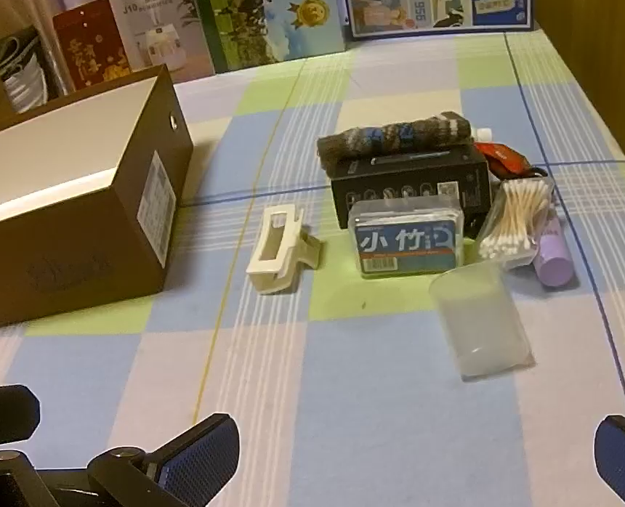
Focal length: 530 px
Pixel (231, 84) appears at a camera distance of 31 inches.
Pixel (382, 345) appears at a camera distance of 15 inches.
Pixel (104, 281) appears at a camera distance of 19 inches.
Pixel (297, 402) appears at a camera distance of 14 inches.
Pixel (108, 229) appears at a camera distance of 17 inches.
